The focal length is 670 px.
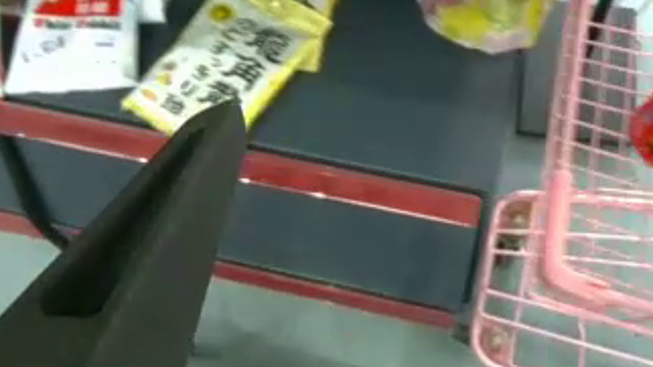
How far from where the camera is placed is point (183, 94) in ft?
2.30

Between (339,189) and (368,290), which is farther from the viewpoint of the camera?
(368,290)

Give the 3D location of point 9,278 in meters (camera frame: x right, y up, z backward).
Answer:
(-0.503, -0.152, -1.192)

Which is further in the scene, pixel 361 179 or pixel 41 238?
pixel 41 238

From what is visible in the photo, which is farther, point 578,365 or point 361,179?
point 578,365

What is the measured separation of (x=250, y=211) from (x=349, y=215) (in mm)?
159

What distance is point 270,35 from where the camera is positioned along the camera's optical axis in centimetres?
71.2

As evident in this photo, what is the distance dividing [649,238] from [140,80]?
2.790 feet

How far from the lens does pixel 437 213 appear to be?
26.75 inches

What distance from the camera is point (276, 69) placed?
27.43 inches

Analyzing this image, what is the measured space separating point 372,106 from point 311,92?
66 millimetres

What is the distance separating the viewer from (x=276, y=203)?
3.604 ft

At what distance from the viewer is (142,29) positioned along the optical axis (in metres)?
0.76

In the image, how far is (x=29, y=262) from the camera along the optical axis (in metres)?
1.19

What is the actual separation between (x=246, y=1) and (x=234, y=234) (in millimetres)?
460

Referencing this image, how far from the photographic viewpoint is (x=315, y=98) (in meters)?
0.71

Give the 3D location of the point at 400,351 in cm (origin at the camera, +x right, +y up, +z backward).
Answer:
(12.5, -28.0, -111.4)

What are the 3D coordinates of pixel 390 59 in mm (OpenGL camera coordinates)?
(69, 133, -712)

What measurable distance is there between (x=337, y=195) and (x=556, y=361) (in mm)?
572

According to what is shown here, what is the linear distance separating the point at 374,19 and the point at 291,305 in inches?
23.18

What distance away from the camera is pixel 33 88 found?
75.0cm
